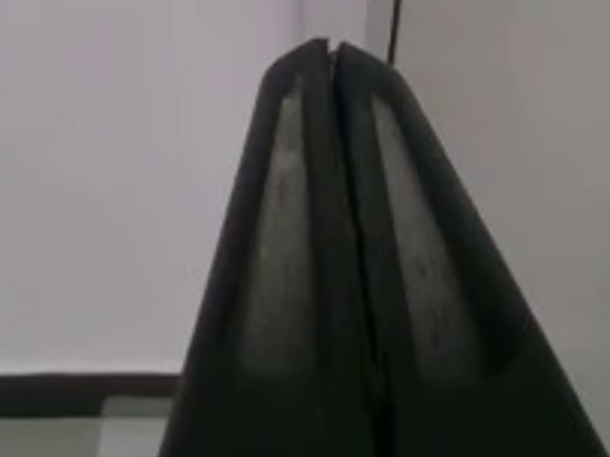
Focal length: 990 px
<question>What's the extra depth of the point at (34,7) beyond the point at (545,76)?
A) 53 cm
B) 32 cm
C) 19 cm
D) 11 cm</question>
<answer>B</answer>
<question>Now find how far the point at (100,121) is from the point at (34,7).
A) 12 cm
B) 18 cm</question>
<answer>A</answer>
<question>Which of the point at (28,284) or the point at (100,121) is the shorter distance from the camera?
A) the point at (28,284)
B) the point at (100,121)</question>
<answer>B</answer>
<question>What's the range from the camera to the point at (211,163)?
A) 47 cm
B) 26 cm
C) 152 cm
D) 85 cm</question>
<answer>D</answer>
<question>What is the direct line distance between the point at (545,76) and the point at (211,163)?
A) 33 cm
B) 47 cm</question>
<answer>B</answer>
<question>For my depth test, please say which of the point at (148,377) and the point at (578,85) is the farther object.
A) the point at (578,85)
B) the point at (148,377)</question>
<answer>B</answer>
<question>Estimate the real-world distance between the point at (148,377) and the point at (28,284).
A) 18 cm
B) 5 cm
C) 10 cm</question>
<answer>A</answer>
